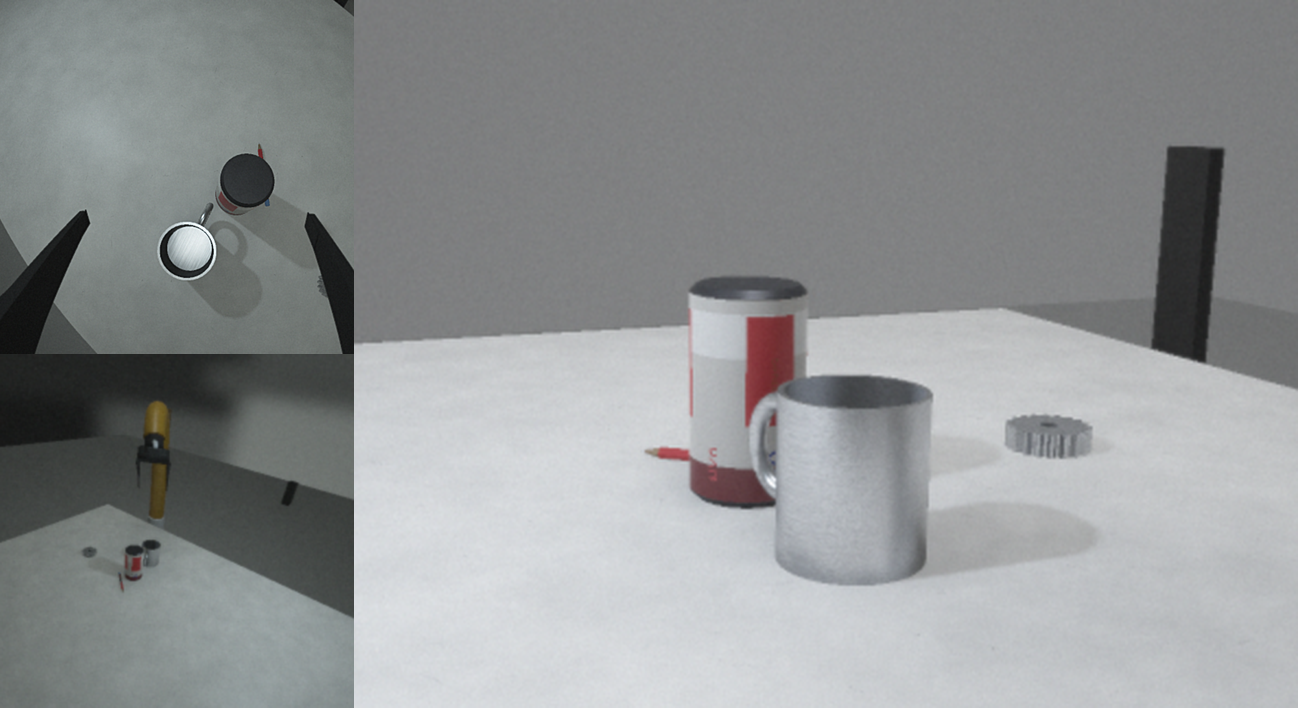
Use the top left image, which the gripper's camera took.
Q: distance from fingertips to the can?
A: 0.215 meters
